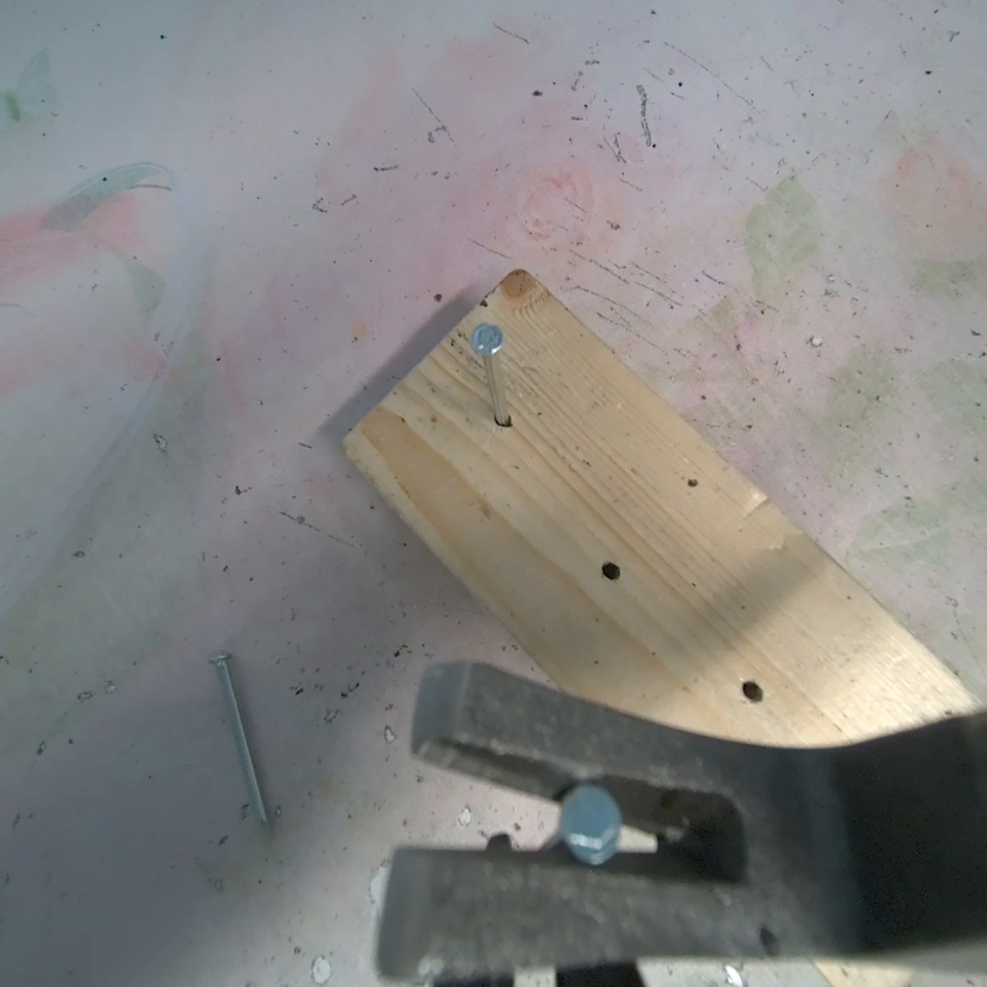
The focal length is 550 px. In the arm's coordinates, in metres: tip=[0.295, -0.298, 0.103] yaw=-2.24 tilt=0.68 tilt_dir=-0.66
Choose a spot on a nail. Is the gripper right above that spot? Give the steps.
Nail: at (231, 701)
Where the gripper would land: (534, 842)
Offset right in the picture ≈ -0.105 m
Offset up in the picture ≈ 0.017 m
Picture right, in the arm's axes = (cos(yaw), sin(yaw)) = (cos(-2.24), sin(-2.24)) = (-0.620, -0.784)
Picture up, in the arm's axes = (-sin(yaw), cos(yaw)) = (0.784, -0.620)
Move = offset right * picture right + offset up * picture up = -0.105 * (-0.620, -0.784) + 0.017 * (0.784, -0.620) = (0.078, 0.072) m
New position = tip + move = (0.295, -0.298) + (0.078, 0.072) = (0.373, -0.226) m
Distance to move = sqrt(0.078^2 + 0.072^2) = 0.106 m
Lined up (within 0.02 m)? 0.106 >= 0.02, so no
